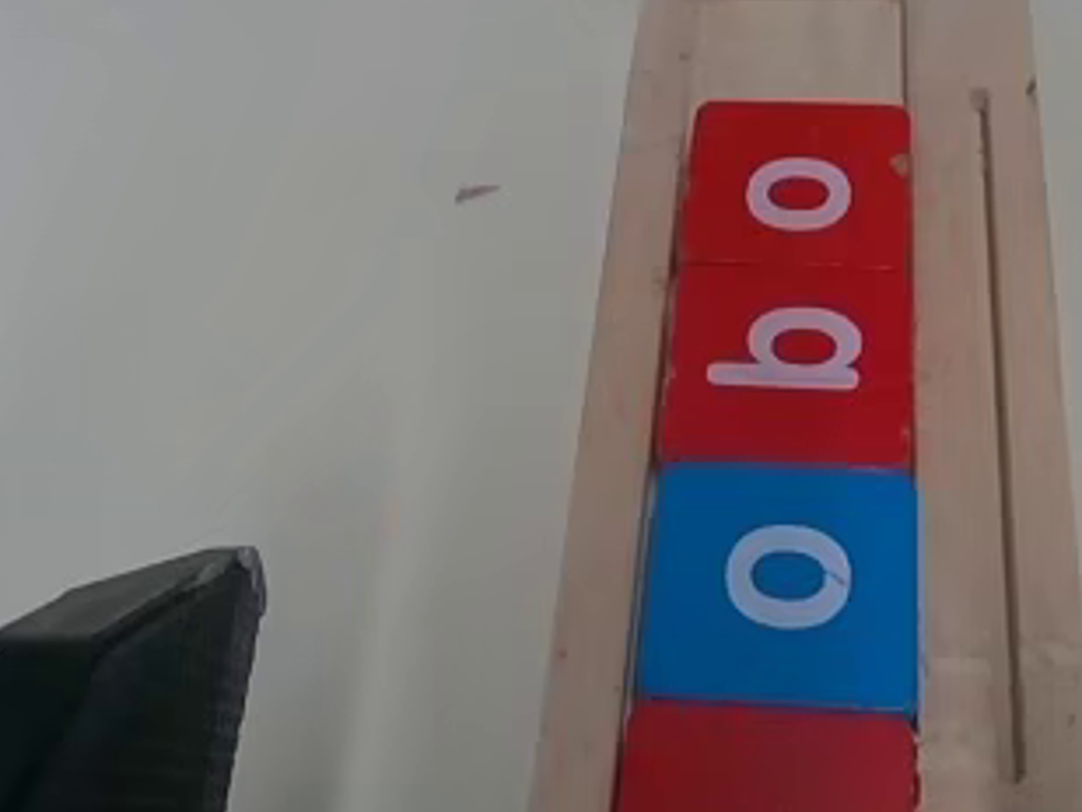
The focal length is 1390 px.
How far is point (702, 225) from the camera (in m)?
0.19
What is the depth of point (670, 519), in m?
0.16
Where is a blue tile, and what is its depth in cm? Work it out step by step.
Location: (782, 568)
Edges: (645, 574), (914, 595)
Size in pixels = √((914 - 645)² + (595 - 574)²) = 270 px
Actual size ≈ 3.1 cm
Depth = focal length · actual size / size in pixels = 1390 · 3.1 / 270 = 16.0 cm
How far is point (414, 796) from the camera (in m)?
0.16
